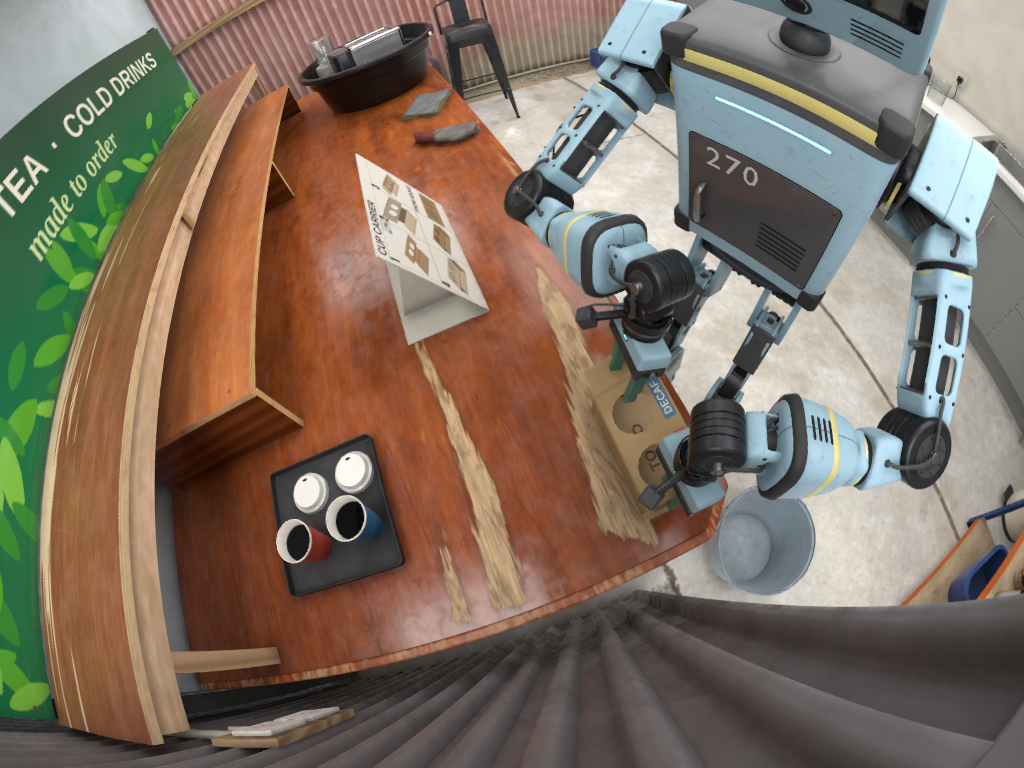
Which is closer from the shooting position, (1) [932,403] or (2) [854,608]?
(2) [854,608]

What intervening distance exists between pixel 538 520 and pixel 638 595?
2.202ft

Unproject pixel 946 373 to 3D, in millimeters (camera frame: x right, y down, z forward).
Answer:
(560, -14, 338)

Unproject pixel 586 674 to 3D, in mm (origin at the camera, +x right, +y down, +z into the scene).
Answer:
(102, 398, 479)

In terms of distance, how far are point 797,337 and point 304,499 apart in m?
1.927

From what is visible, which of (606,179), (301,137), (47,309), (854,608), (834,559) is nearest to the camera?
(854,608)

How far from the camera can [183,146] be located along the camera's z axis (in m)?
1.091

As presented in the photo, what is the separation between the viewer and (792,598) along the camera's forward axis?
3.740 feet

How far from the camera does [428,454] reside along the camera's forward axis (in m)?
0.783

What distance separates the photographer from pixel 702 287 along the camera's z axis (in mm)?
933

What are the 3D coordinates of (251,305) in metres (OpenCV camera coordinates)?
(-0.574, -0.173, 0.799)

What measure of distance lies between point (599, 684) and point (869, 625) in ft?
1.142

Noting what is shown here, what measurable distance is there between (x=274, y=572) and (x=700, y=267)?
1200mm

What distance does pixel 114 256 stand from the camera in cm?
80.0

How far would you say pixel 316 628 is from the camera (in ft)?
2.146

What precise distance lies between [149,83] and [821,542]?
348.2 cm

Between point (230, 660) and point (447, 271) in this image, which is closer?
point (230, 660)

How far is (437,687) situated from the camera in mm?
699

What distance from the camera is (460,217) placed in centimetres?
107.1

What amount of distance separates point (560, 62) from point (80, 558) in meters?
4.352

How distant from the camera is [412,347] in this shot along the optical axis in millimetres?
900

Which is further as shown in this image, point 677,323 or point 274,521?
point 677,323

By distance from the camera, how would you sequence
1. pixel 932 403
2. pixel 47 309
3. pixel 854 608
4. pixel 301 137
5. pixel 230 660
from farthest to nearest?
pixel 301 137 > pixel 47 309 > pixel 230 660 > pixel 932 403 > pixel 854 608
